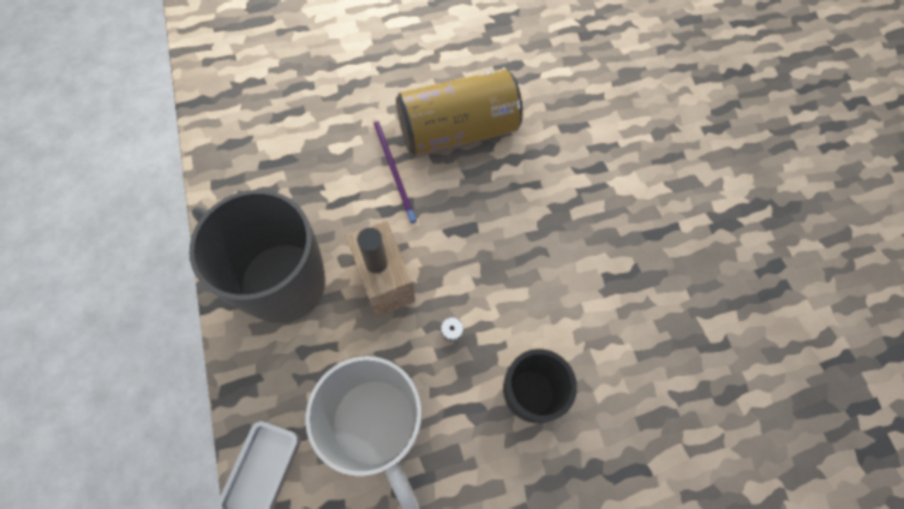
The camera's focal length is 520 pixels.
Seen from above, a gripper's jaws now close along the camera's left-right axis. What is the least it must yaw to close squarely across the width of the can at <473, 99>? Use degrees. 70 degrees.
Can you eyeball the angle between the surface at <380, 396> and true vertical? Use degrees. 90 degrees.
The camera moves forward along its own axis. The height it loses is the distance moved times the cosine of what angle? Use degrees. 23 degrees.
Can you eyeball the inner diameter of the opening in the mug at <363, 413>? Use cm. 8.1 cm.
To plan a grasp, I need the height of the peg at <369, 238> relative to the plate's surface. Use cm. 5.2 cm.
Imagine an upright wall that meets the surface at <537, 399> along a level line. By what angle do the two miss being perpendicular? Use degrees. 0 degrees.
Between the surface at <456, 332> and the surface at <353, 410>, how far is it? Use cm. 11.4 cm.
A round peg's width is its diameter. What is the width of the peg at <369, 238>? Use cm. 2.0 cm.
